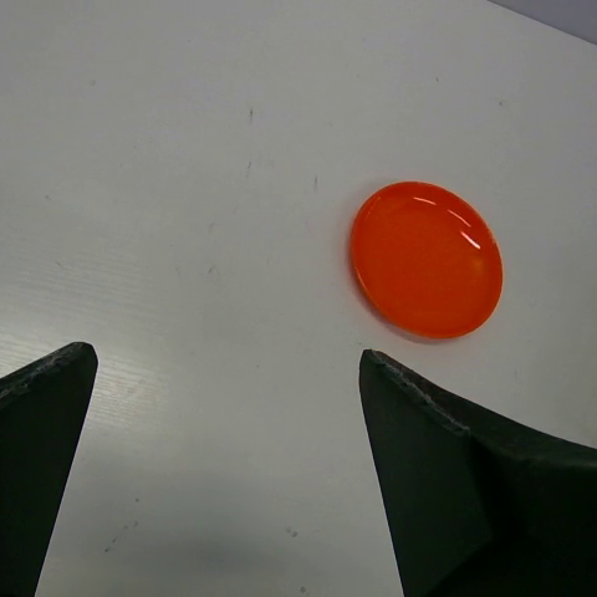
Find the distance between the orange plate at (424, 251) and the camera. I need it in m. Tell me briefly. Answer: I'd say 0.449 meters.
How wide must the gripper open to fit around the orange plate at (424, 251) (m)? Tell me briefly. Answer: That'd be about 0.152 meters.
